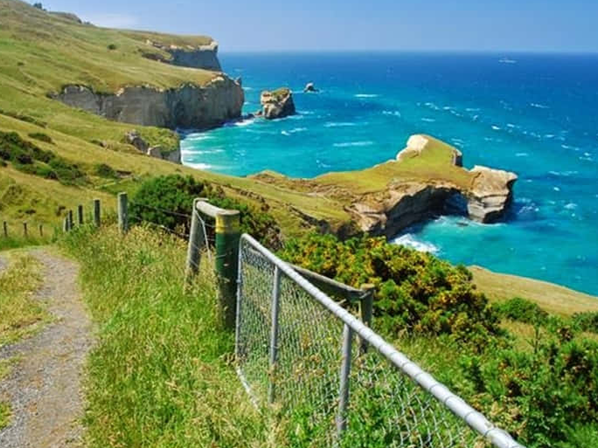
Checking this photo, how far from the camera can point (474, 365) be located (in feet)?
18.0

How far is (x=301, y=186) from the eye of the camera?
202 ft

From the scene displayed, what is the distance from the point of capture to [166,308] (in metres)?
6.54

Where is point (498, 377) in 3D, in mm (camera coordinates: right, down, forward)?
(1764, 1365, 5352)

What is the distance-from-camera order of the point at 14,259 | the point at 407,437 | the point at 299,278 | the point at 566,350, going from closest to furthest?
the point at 407,437 → the point at 299,278 → the point at 566,350 → the point at 14,259

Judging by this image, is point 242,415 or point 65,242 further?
point 65,242

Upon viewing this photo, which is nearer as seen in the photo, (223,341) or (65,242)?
(223,341)

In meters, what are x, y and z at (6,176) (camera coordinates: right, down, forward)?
(-17.88, -2.89, 35.36)

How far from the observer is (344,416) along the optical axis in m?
3.43

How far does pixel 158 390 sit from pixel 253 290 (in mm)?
1350

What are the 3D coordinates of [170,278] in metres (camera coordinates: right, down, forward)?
(-1.72, 0.73, 7.87)

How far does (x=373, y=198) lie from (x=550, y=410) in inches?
2059

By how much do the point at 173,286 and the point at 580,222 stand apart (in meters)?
62.2

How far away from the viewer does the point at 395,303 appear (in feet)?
32.3

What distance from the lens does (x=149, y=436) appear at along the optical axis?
442cm

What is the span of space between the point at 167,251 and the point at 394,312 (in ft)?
12.7

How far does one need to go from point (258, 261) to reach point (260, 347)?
2.59ft

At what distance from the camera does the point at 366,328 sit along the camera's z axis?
3130 mm

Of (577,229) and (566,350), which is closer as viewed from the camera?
(566,350)

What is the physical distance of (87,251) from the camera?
1213cm

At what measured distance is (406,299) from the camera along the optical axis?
9.95 m

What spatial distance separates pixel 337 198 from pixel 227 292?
51.4 meters

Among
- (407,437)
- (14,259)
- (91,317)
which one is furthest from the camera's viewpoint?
(14,259)
